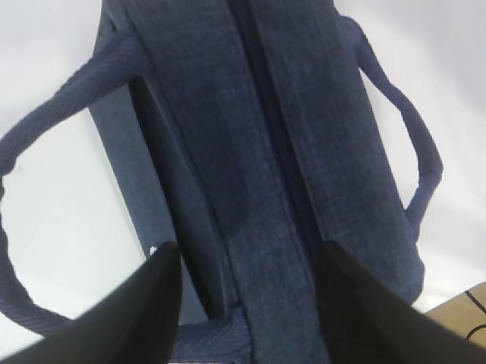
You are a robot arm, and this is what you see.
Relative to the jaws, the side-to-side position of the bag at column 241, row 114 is 4 millimetres left.
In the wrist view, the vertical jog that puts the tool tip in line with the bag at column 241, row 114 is 44 millimetres up.
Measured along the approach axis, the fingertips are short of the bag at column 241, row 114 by 44 millimetres.
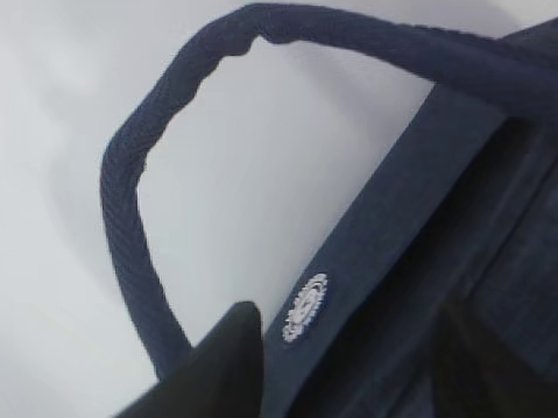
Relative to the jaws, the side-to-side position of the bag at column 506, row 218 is 35 millimetres right.
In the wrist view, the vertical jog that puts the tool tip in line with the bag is 24 millimetres up.
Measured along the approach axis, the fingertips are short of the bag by 18 millimetres.
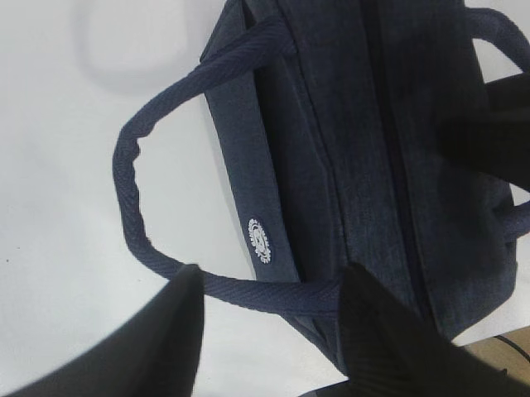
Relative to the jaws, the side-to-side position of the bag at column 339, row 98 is 26 millimetres right.
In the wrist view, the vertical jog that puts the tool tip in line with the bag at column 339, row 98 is 50 millimetres up.
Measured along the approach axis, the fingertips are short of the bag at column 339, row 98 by 62 millimetres.
